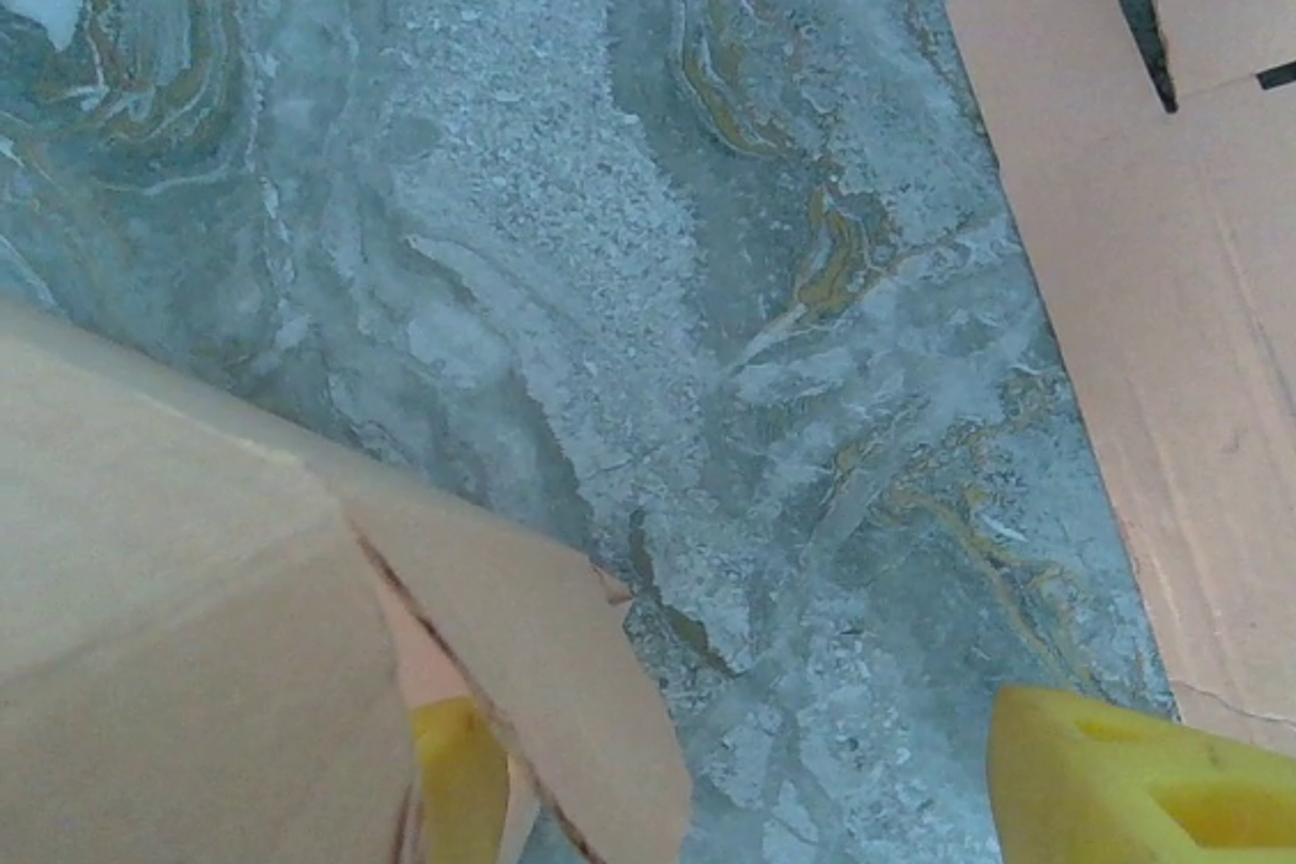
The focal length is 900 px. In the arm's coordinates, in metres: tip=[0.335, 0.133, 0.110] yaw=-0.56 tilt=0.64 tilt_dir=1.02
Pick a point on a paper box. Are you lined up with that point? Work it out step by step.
Paper box: at (1253, 256)
Going straight down, the gripper lands at: (750, 656)
Error right in the picture ≈ 0.107 m
Error up in the picture ≈ 0.079 m
Picture right, in the arm's axes = (cos(yaw), sin(yaw)) = (cos(-0.56), sin(-0.56)) = (0.847, -0.531)
Picture up, in the arm's axes = (-sin(yaw), cos(yaw)) = (0.531, 0.847)
Move = error right × picture right + error up × picture up = 0.107 × (0.847, -0.531) + 0.079 × (0.531, 0.847) = (0.133, 0.010) m
New position = tip + move = (0.335, 0.133) + (0.133, 0.010) = (0.468, 0.143) m
Distance to move = √(0.133² + 0.010²) = 0.133 m
Lined up (within 0.02 m)? 0.133 ≥ 0.02, so no
